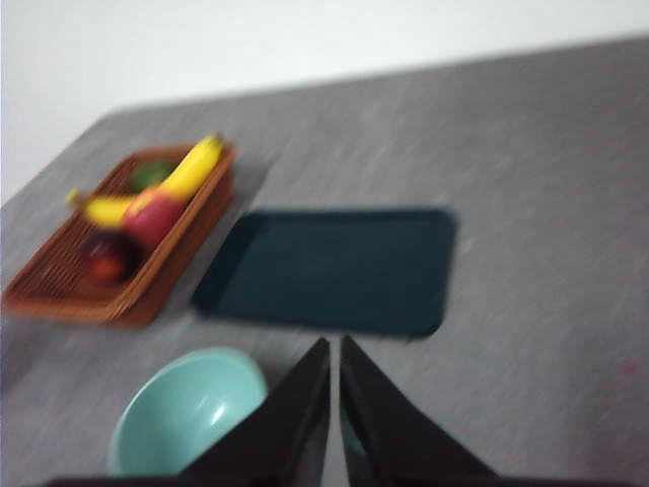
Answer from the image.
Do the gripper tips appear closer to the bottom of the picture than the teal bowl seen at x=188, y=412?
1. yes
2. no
2.
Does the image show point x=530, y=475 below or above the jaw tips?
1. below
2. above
1.
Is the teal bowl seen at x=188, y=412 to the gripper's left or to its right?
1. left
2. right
1.
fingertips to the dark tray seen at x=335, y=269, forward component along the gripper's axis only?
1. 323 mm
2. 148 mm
1.
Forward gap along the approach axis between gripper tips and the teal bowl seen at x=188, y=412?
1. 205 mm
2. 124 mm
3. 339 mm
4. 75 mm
1.
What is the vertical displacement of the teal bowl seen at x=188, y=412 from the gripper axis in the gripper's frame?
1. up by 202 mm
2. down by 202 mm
2.
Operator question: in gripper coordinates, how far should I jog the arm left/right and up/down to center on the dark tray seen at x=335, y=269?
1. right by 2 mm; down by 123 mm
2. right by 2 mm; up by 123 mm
1.
